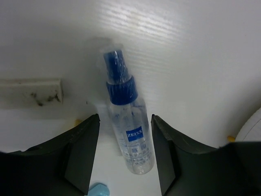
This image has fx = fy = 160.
Does the end effector need a leftward or rightward shift to align with the dirty white block at (30, 91)? Reply in plain English.
Going by the photo, left.
